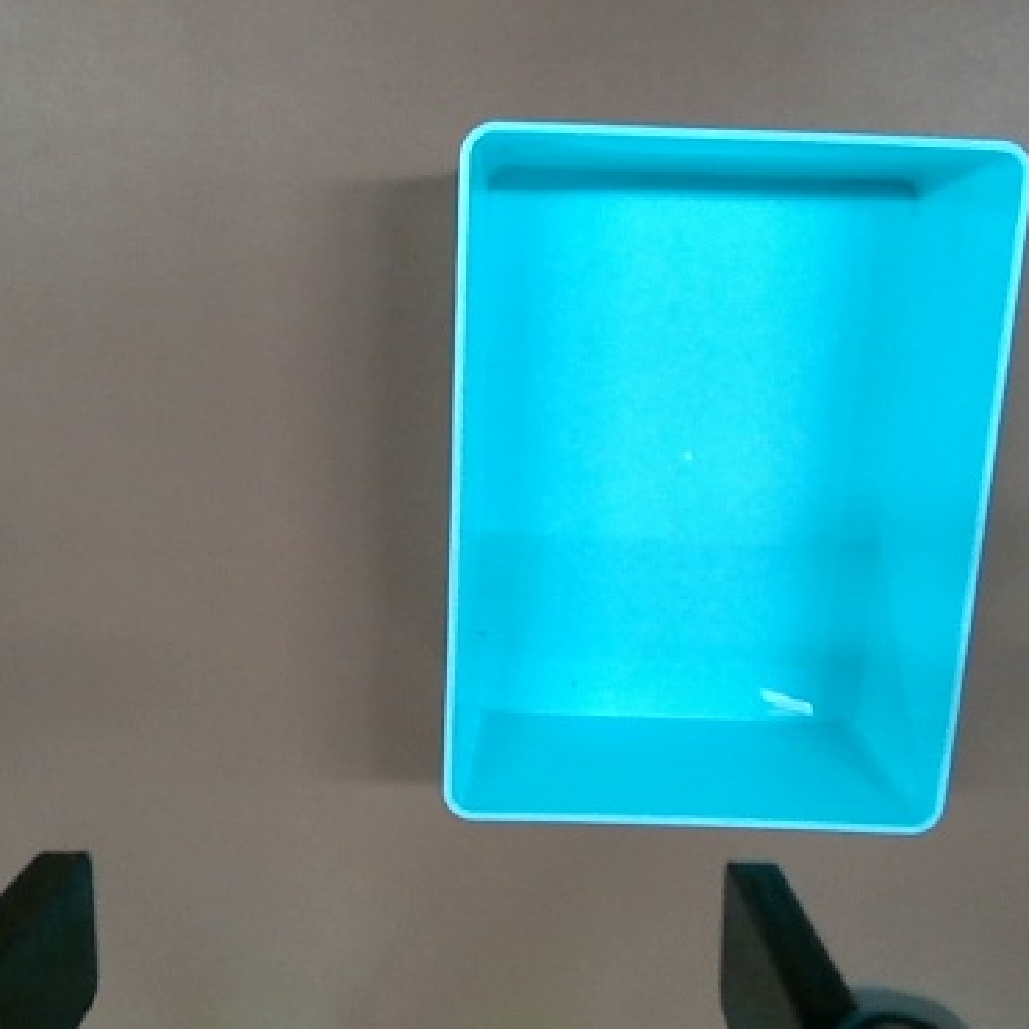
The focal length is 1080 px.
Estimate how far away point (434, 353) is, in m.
0.578
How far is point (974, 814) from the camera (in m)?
0.630
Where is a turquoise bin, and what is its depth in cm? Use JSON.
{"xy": [739, 334], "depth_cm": 57.3}
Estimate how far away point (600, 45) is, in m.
0.545
